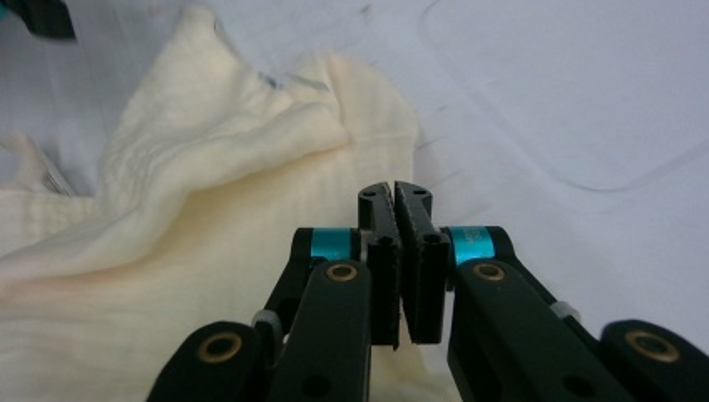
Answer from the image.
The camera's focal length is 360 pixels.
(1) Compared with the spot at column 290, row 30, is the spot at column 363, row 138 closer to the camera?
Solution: Yes.
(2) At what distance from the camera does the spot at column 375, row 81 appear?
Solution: 17.1 centimeters.
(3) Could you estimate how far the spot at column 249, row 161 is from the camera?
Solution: 13.9 centimeters.
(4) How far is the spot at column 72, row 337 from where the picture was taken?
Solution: 11.8 centimeters.
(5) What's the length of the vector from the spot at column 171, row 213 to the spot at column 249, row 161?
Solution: 3.4 centimeters.
